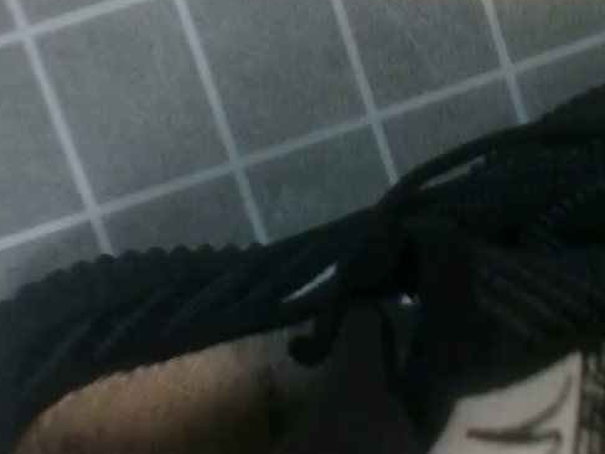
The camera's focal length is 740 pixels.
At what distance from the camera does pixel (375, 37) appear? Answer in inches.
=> 7.7in
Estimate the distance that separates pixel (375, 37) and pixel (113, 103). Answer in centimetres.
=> 7.0cm
